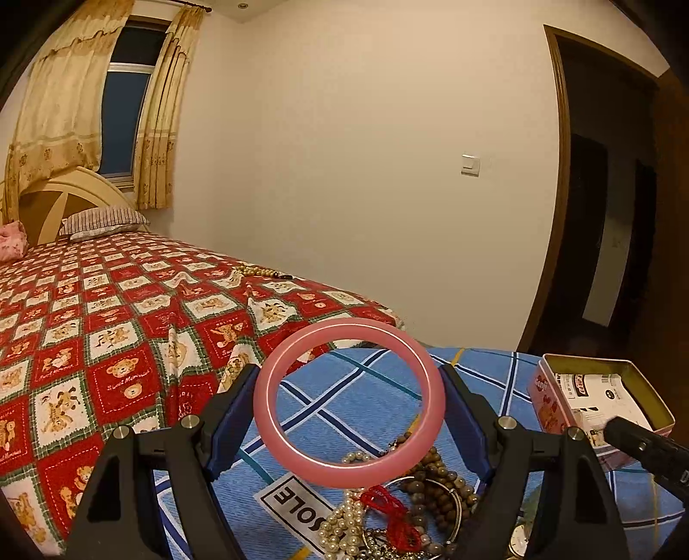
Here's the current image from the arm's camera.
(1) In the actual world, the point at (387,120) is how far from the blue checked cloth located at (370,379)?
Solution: Roughly 1.36 metres
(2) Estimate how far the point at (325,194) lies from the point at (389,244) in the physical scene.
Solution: Roughly 0.47 metres
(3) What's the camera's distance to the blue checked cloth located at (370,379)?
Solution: Roughly 0.26 metres
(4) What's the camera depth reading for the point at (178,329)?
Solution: Roughly 0.29 metres
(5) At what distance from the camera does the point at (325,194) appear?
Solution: Roughly 1.44 metres
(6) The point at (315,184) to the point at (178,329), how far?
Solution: Roughly 1.36 metres
